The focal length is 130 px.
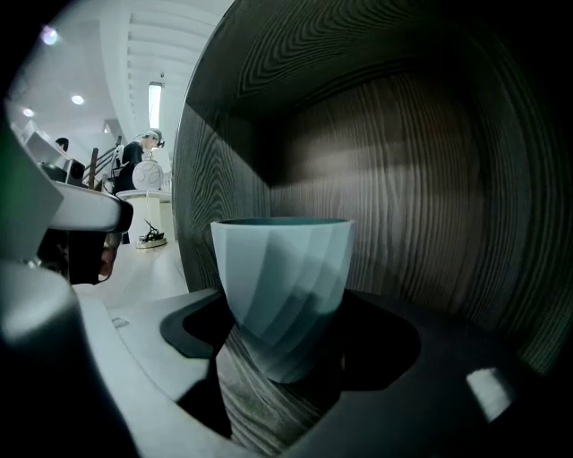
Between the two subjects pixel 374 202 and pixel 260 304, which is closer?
pixel 260 304

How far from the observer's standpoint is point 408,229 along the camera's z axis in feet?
0.301

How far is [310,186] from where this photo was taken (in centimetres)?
15.7

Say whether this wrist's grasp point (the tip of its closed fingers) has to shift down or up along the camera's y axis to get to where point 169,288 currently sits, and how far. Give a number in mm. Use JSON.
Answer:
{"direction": "down", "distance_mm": 60}

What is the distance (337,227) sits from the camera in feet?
0.218

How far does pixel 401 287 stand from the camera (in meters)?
0.097

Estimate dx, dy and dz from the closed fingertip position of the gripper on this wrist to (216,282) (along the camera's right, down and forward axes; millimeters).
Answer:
(-85, 20, 51)

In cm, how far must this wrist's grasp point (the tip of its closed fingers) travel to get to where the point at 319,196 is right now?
10.7

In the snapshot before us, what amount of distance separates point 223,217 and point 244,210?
3.3cm

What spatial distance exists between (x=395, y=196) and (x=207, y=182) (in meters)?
0.195

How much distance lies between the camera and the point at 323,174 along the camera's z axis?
14.3cm

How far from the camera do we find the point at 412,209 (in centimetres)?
8.8

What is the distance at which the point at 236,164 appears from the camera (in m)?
0.168

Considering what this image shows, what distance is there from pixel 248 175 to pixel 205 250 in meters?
0.115

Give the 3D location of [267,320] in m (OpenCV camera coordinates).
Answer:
(-0.013, 0.060, 0.076)

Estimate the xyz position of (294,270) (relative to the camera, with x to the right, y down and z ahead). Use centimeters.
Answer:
(0.4, 2.3, 6.7)

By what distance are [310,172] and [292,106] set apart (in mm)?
97

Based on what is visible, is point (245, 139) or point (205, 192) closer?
point (205, 192)

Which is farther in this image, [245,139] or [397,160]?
[245,139]

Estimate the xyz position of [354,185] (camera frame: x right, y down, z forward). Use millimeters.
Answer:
(66, -40, 122)

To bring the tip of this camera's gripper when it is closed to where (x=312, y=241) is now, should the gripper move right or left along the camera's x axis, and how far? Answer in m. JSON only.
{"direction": "right", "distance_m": 0.019}

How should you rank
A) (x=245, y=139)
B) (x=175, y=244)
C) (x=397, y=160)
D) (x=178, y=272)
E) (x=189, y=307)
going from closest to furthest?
(x=189, y=307)
(x=397, y=160)
(x=245, y=139)
(x=178, y=272)
(x=175, y=244)

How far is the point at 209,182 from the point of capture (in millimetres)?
145

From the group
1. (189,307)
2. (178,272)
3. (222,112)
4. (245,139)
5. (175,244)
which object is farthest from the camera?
(175,244)

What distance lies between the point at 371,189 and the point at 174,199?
0.649 feet

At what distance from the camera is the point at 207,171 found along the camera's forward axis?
14.2cm

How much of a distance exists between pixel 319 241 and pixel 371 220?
0.081m
